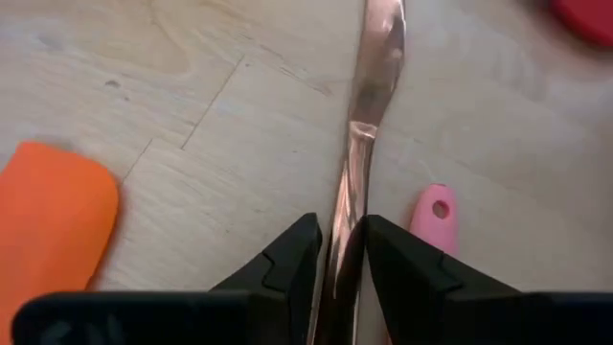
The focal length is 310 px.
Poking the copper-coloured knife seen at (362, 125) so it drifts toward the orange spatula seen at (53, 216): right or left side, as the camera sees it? right
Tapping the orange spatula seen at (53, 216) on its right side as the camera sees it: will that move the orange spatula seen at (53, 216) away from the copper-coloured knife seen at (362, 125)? yes
